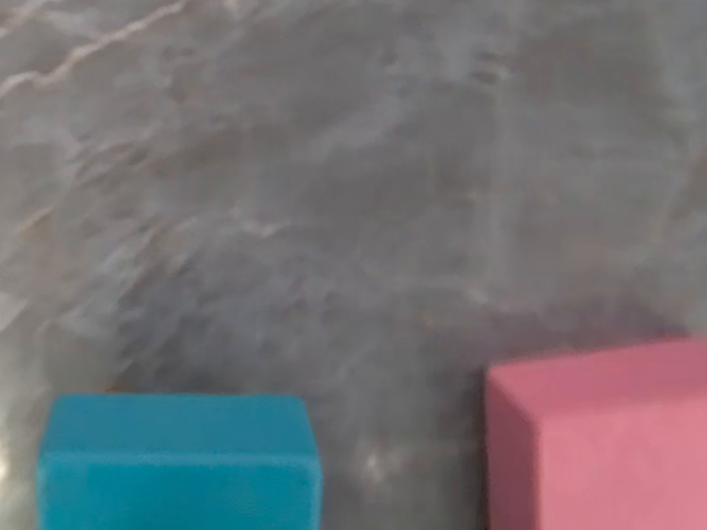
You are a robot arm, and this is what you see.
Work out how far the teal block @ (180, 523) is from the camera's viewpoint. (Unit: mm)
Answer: 75 millimetres.
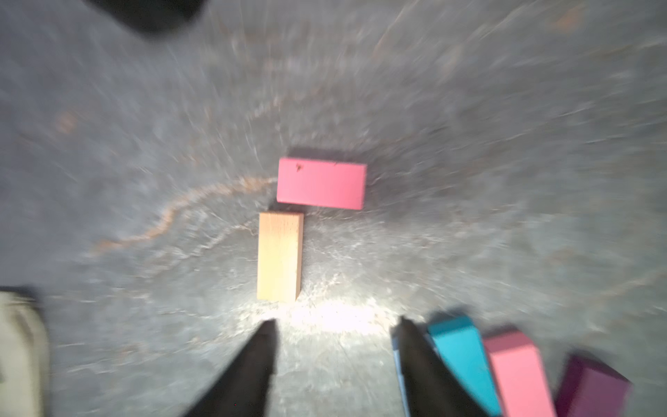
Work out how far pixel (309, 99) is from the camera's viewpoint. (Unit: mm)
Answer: 173 millimetres.
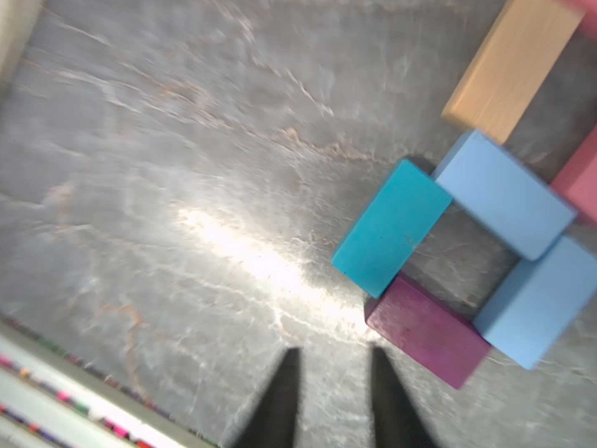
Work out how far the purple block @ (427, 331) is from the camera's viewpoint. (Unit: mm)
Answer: 137 millimetres.
